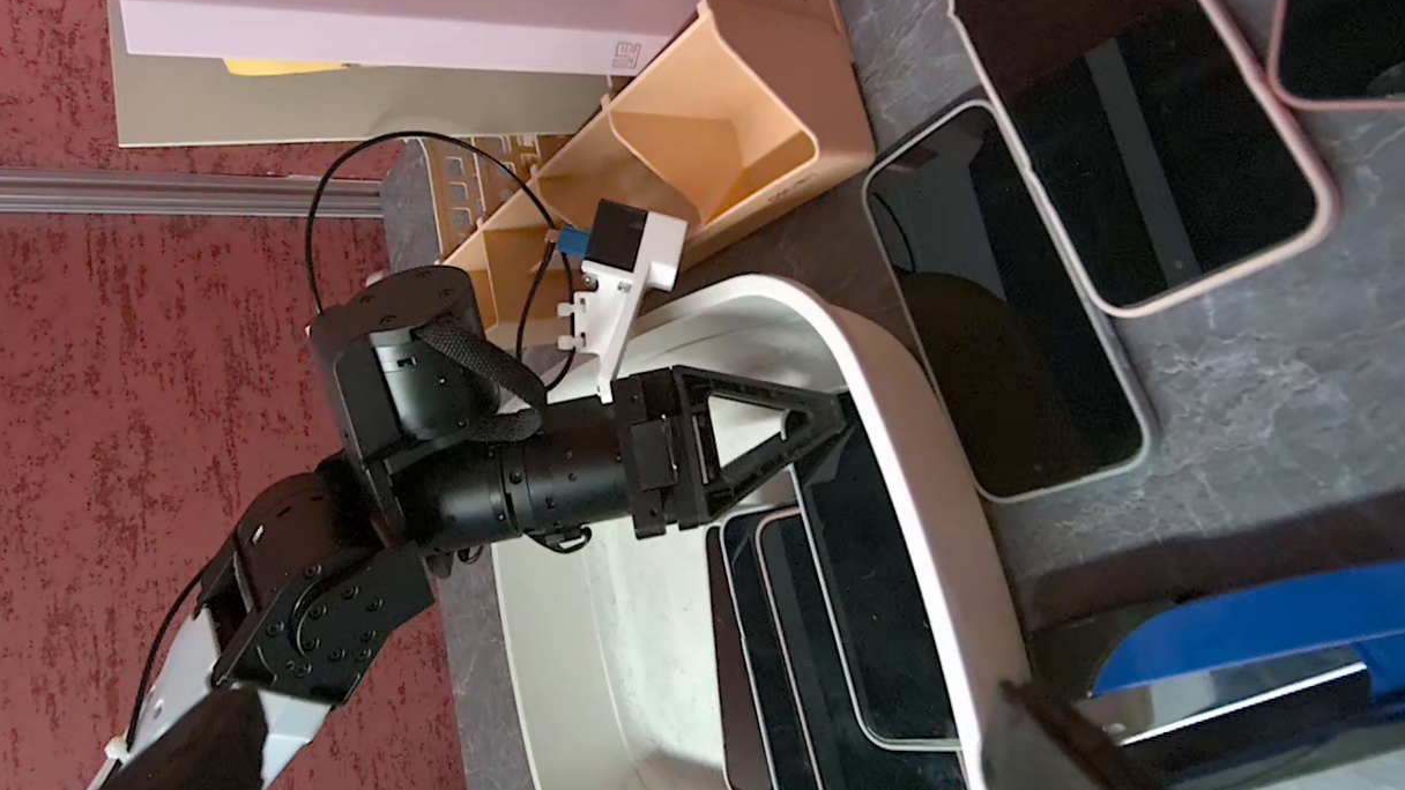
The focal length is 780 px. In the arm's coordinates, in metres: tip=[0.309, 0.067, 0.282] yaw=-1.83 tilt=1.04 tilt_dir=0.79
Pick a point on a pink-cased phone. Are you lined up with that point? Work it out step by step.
Pink-cased phone: pixel (1309, 237)
Spot straight below the gripper: (1323, 459)
Error right in the image: about -0.002 m
Error up in the image: about 0.066 m
Image right, in the arm's axes = (cos(yaw), sin(yaw)) = (cos(-1.83), sin(-1.83)) = (-0.256, -0.967)
Image up, in the arm's axes = (-sin(yaw), cos(yaw)) = (0.967, -0.256)
Move = error right * image right + error up * image up = -0.002 * (-0.256, -0.967) + 0.066 * (0.967, -0.256) = (0.064, -0.015) m
Goal = tip + move = (0.309, 0.067) + (0.064, -0.015) = (0.373, 0.052) m
Length of the move = sqrt(0.064^2 + (-0.015)^2) = 0.066 m
Lined up (within 0.02 m)? 0.066 >= 0.02, so no
